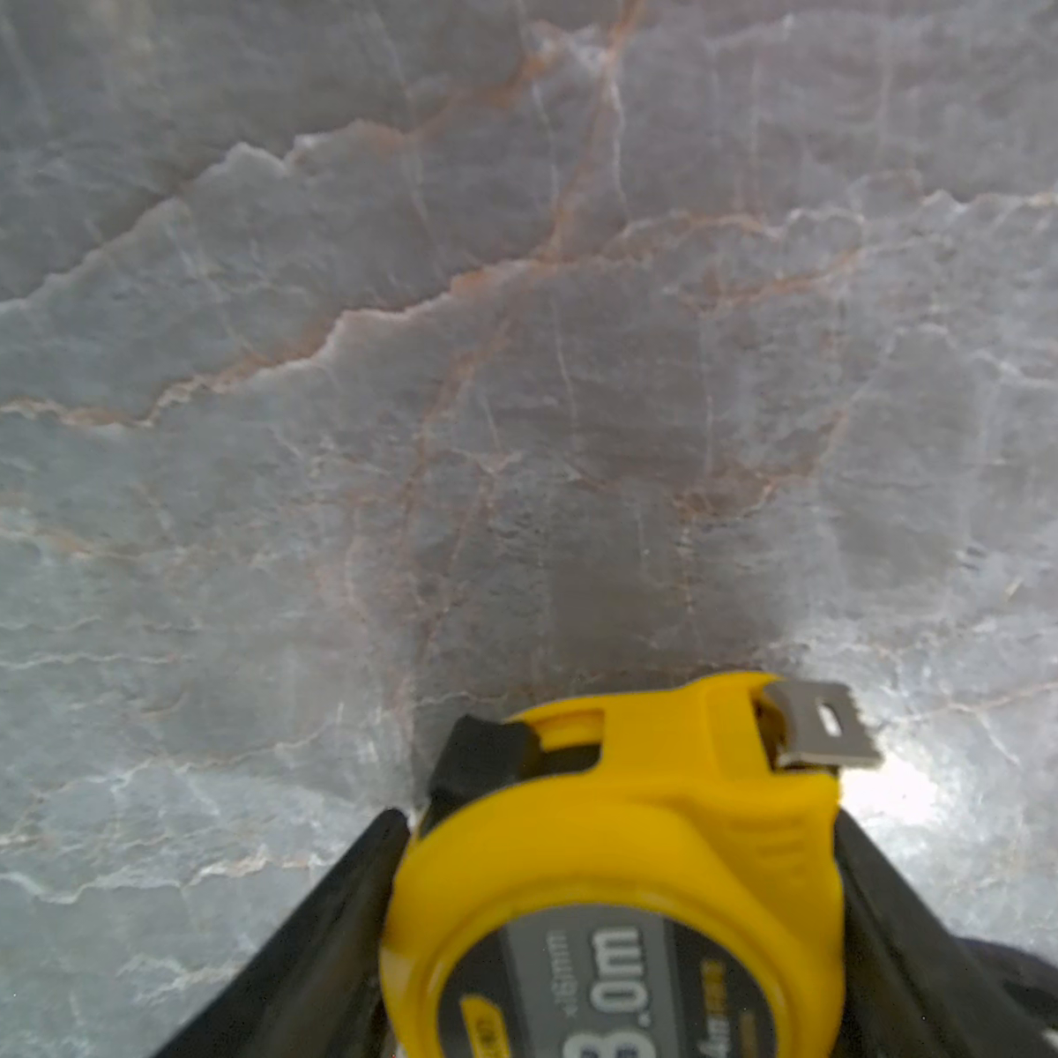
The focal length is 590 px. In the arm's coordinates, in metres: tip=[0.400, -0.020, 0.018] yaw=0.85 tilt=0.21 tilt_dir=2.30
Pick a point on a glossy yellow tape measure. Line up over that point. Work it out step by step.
Glossy yellow tape measure: pixel (616, 878)
Spot straight below the gripper: (603, 847)
Offset right in the image ~ 0.001 m
Offset up in the image ~ 0.022 m (measured parallel to the ground, though from here the point appears below the landing spot)
Image right, in the arm's axes = (cos(yaw), sin(yaw)) = (cos(0.85), sin(0.85)) = (0.660, 0.751)
Image up, in the arm's axes = (-sin(yaw), cos(yaw)) = (-0.751, 0.660)
Move = offset right * image right + offset up * image up = 0.001 * (0.660, 0.751) + 0.022 * (-0.751, 0.660) = (-0.016, 0.015) m
Goal = tip + move = (0.400, -0.020) + (-0.016, 0.015) = (0.384, -0.005) m
Distance to move = sqrt((-0.016)**2 + 0.015**2) = 0.022 m
Already lined up (within 0.02 m)? 0.022 >= 0.02, so no
